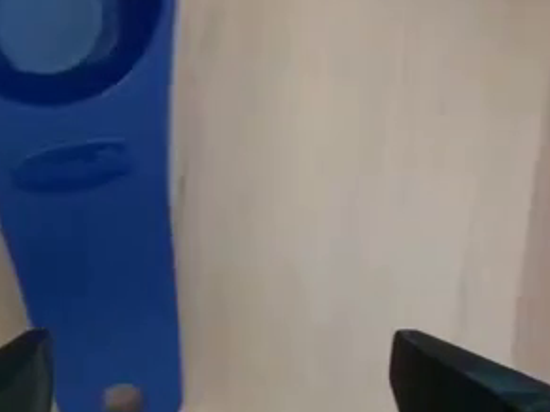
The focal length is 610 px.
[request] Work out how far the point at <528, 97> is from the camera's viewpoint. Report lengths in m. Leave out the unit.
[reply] 0.187
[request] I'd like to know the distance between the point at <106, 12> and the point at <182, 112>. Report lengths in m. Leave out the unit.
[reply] 0.030
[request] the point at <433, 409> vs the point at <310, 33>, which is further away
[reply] point at <310, 33>
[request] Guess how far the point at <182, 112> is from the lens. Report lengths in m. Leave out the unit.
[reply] 0.154
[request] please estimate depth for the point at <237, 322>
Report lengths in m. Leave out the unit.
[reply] 0.157
